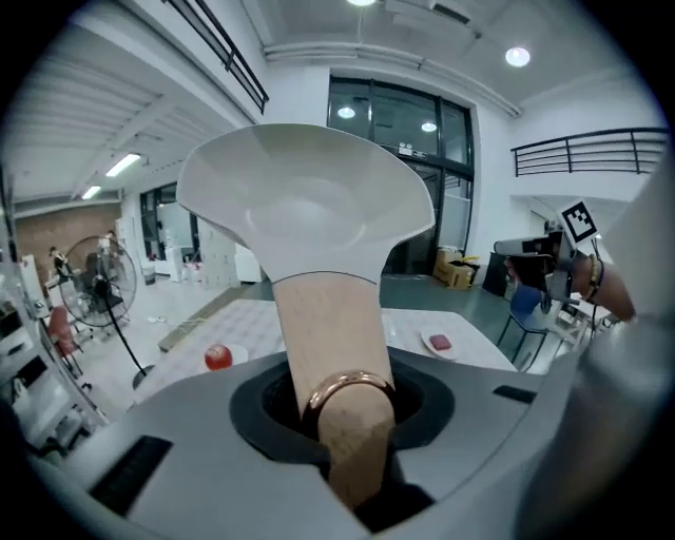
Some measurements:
Measured from the camera, the spot at pixel <252, 292> is 8 ft away.
In camera coordinates, the spot at pixel <426, 134> has a depth of 10 ft.
Of the spot at pixel <474, 237> and the spot at pixel <373, 130>, the one farther from the camera is the spot at pixel <474, 237>.
In this photo, of the spot at pixel <410, 257> and the spot at pixel <362, 134>, the more distant one is the spot at pixel <410, 257>.
Seen from the camera, the spot at pixel <480, 220> lies at a depth of 10 ft.
